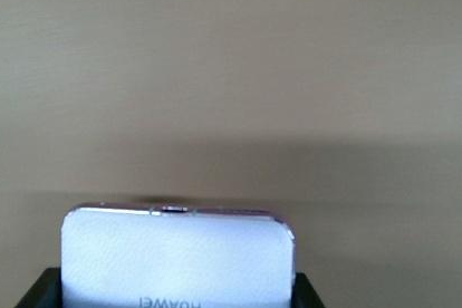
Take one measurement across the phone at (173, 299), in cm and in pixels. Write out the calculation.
True span: about 7.3 cm
Endpoints: (63, 299), (290, 299)
Span in the image = 290 - 63 = 227 px
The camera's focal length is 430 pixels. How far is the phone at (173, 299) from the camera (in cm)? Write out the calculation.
Depth = focal length * true span / span in the image = 430 * 7.3 / 227 = 13.8 cm
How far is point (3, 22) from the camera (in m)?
0.18
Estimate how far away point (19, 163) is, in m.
0.19
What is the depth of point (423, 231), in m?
0.19
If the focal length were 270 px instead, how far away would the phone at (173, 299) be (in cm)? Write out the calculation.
Depth = focal length * true span / span in the image = 270 * 7.3 / 227 = 8.7 cm
